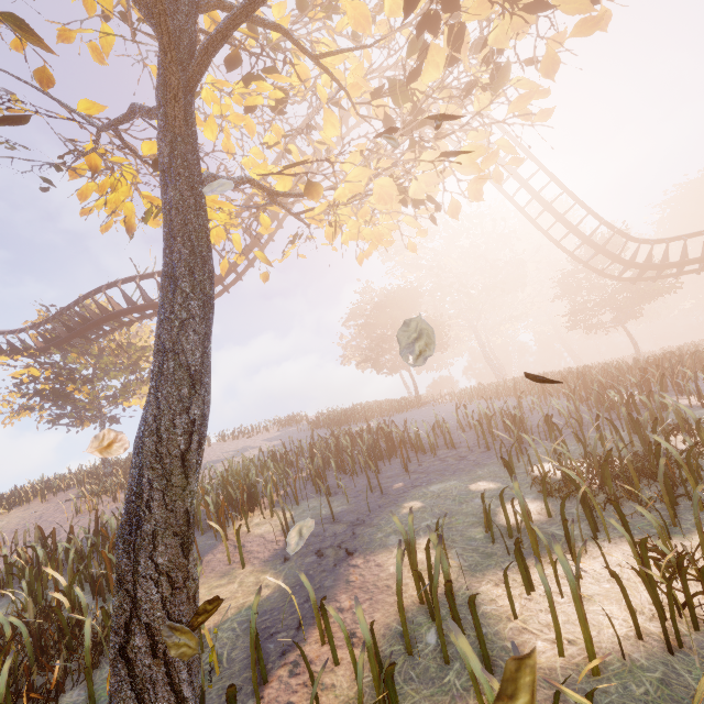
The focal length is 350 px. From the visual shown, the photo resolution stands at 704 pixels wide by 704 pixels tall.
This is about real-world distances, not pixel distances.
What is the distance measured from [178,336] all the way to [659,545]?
15.8 feet

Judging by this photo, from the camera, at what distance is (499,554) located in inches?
191

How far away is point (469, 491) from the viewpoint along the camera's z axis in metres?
7.44

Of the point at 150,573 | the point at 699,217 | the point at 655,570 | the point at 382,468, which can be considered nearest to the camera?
the point at 150,573

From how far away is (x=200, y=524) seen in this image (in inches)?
358

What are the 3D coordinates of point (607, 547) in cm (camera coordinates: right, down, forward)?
(323, 247, 445)

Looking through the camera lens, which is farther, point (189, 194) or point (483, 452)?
point (483, 452)

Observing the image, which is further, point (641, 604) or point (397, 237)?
point (397, 237)

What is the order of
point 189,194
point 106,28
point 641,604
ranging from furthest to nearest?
1. point 106,28
2. point 641,604
3. point 189,194

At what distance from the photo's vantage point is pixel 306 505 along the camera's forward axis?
369 inches

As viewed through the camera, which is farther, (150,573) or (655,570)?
(655,570)

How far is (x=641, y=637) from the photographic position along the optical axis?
301 cm

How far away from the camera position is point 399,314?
3428 cm

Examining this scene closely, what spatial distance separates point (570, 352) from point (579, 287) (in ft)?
100

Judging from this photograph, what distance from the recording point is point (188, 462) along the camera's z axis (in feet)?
8.25

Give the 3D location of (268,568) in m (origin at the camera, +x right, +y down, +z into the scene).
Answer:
(-1.47, 3.83, 6.24)

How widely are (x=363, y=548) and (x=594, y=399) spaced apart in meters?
9.27

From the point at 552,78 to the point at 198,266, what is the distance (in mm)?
5122

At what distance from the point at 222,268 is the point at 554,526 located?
7.40 metres

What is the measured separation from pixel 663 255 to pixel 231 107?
2167 cm

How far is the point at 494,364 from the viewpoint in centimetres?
4156

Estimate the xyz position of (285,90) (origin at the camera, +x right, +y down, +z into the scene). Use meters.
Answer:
(-1.22, -4.80, 6.46)

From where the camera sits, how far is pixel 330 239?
21.3 ft
